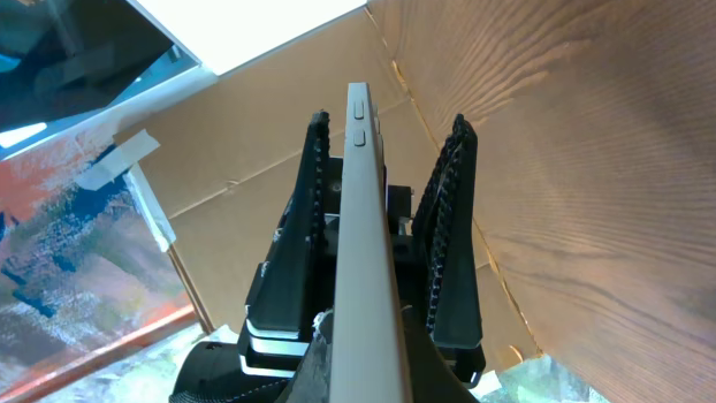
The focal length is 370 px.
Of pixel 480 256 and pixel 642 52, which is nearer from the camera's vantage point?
pixel 642 52

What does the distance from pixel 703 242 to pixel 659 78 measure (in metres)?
0.12

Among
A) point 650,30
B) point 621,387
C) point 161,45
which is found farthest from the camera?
point 161,45

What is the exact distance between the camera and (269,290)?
13.6 cm

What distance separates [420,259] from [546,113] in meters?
0.27

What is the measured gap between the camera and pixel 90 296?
77.3 centimetres

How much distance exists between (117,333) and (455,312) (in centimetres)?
87.3

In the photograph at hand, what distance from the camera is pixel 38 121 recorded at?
77.6cm

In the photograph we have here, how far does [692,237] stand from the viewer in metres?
0.26

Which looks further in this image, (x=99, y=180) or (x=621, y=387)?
(x=99, y=180)

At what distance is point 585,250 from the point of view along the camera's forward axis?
405 mm

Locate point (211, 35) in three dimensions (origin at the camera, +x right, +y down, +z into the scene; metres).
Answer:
(-0.265, -0.300, 0.668)

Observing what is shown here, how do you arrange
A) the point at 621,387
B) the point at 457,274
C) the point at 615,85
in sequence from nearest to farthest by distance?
the point at 457,274 → the point at 615,85 → the point at 621,387

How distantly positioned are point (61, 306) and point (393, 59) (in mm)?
861

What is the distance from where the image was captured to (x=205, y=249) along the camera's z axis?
2.520 ft

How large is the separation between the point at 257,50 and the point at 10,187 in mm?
594

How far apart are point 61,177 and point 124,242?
19.3 cm

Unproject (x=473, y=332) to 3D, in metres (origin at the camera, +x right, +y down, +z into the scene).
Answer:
(0.039, 0.044, 0.126)

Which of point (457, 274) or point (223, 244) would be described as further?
point (223, 244)

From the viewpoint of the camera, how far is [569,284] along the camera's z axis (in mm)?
484

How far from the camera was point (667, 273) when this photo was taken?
11.83 inches

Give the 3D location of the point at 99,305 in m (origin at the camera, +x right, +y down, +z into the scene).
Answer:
(-0.540, 0.218, 0.773)

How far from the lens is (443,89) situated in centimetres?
57.8
